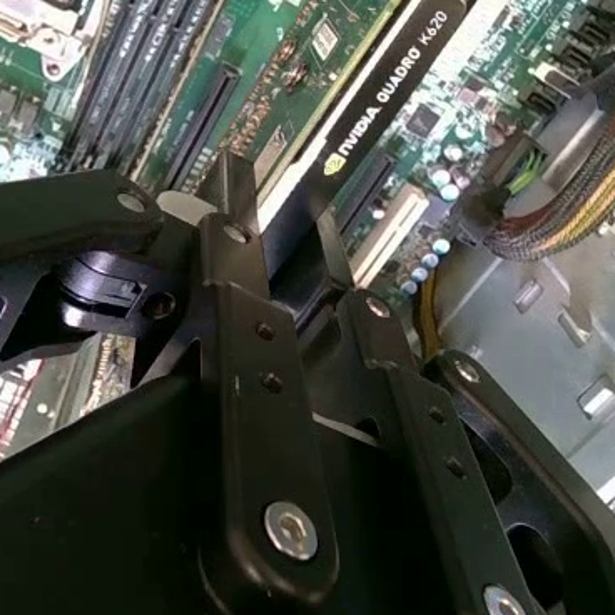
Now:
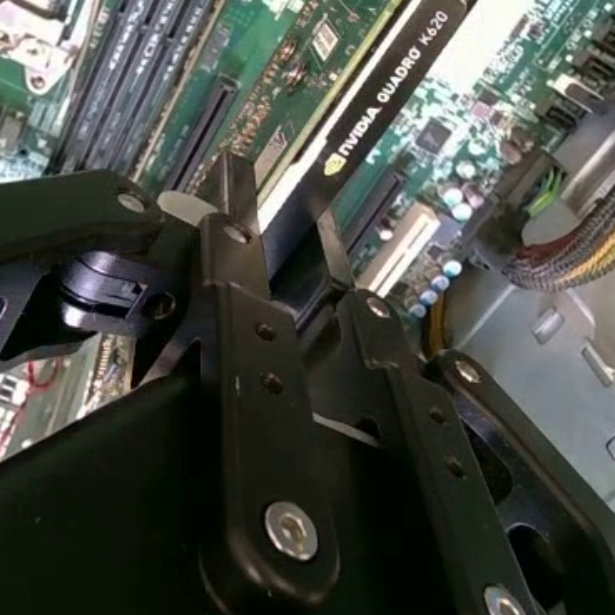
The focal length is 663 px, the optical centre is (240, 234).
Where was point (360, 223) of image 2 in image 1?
[353, 203]
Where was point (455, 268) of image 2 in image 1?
[444, 246]
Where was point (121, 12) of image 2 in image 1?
[131, 4]
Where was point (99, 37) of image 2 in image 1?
[111, 27]
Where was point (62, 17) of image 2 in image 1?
[77, 8]
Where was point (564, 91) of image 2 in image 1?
[543, 77]
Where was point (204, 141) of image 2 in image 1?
[208, 125]
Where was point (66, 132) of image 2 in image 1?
[79, 116]
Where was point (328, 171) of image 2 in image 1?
moved
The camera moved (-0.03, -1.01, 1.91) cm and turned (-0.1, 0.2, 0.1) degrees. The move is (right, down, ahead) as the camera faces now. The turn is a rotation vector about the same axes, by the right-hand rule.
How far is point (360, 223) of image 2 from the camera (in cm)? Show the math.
Same point in image 1: (353, 203)
Lens distortion: small
With the camera's turn undone = (353, 203) rotated by (0.1, -0.2, -0.1) degrees = (351, 202)
Shift in y = 202 - 223 = -21 px
Pixels from centre = 202 - 234 = -32 px
Depth = (focal length * move down - pixels from centre * move ahead) / shift = (663 * (-1.01) - (-32) * 1.91) / (-21) = (-669.63 - (-61.12)) / (-21) = -608.51 / (-21) = 29.0 cm
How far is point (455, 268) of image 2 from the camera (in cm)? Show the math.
Same point in image 1: (444, 246)
Lens distortion: small
With the camera's turn undone = (444, 246) rotated by (0.1, -0.2, -0.1) degrees = (441, 244)
Shift in y = 244 - 268 = -24 px
Pixels from centre = 244 - 234 = 10 px
Depth = (focal length * move down - pixels from centre * move ahead) / shift = (663 * (-1.01) - 10 * 1.91) / (-24) = (-669.63 - 19.1) / (-24) = -688.73 / (-24) = 28.7 cm
